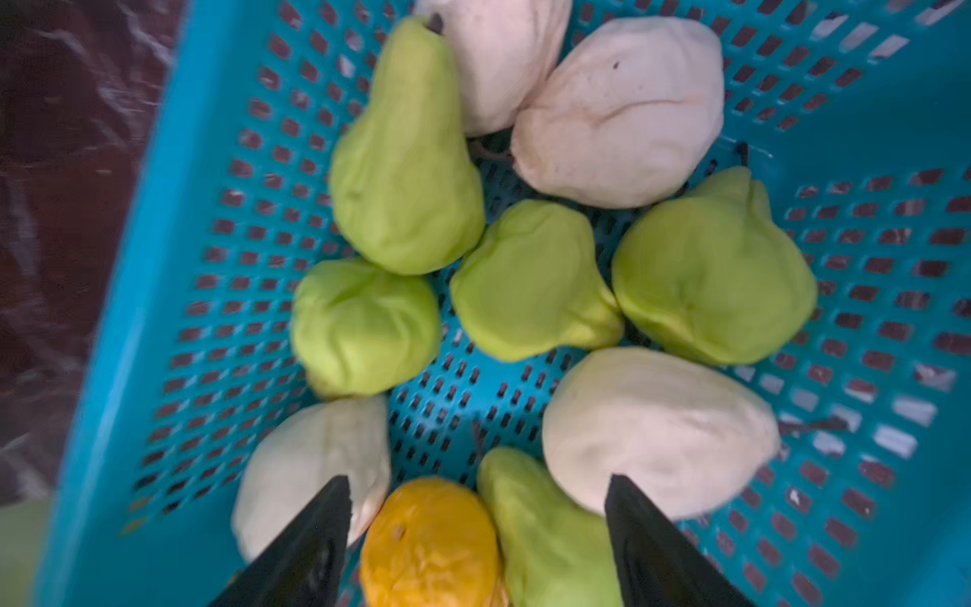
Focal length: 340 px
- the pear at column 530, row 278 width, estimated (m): 0.066
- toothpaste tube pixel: Not found.
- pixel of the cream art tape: Cream art tape not visible.
